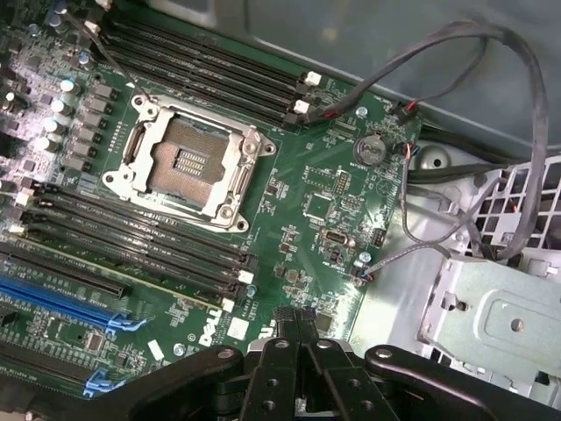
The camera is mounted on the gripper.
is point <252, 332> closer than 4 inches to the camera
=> no
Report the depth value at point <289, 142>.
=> 239 millimeters
